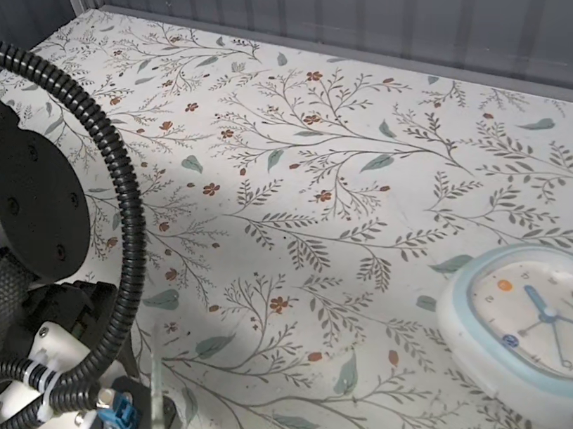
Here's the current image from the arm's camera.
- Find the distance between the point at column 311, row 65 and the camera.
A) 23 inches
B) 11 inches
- A
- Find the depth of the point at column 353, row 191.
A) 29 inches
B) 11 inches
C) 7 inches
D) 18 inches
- D
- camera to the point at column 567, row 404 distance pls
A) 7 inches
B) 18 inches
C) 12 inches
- C
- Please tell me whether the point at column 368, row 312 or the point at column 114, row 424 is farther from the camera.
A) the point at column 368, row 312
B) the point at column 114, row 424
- A
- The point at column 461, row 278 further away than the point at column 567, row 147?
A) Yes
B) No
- B
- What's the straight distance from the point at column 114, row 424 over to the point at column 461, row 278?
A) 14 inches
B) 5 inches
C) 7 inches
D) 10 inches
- D
